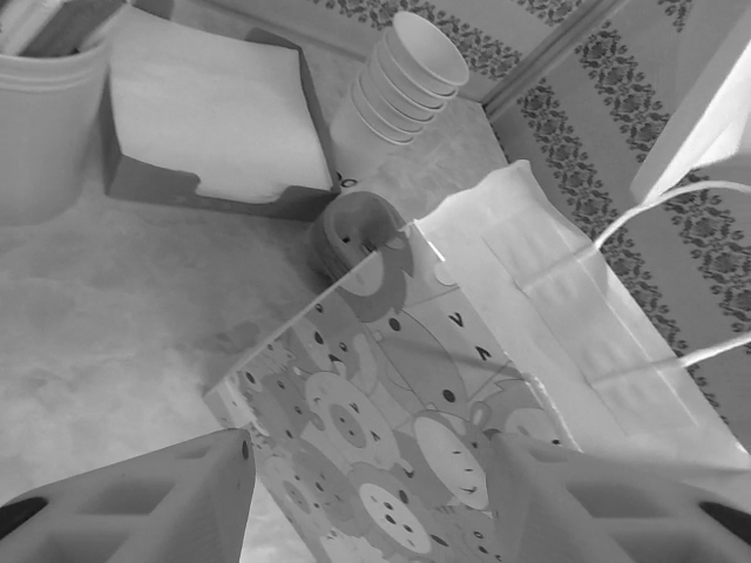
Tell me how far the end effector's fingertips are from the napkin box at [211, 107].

42.3 cm

